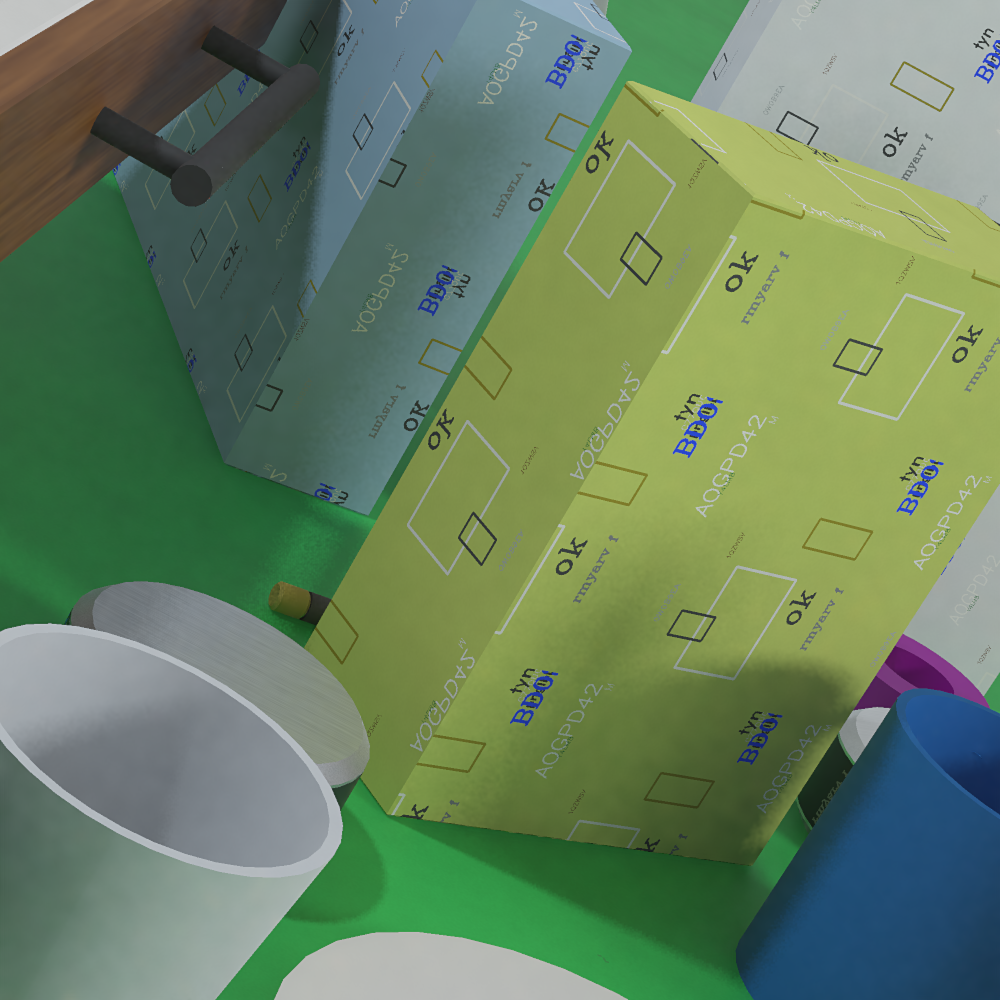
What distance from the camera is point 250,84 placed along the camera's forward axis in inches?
43.29

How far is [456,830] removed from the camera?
0.859 metres

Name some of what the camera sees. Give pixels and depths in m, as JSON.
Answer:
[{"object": "box", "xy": [677, 493], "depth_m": 0.828}]

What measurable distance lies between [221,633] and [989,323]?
8.96 inches

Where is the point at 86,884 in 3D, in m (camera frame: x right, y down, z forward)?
(-0.078, 0.073, 0.585)

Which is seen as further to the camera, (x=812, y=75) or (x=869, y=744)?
(x=812, y=75)

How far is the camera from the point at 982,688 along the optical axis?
1175mm

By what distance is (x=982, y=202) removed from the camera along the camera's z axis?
1.102 meters

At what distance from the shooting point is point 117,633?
2.544ft

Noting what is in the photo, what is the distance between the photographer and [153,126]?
35.84 inches

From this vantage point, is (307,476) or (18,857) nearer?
(18,857)

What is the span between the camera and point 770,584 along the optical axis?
0.868 m

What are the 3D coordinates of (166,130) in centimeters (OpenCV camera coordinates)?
(-12.5, -13.9, 116.4)

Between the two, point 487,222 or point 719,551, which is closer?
point 719,551

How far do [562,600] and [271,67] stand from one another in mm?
196

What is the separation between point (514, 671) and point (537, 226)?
0.641 m

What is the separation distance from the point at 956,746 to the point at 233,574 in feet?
0.726

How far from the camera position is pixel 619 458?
31.88 inches
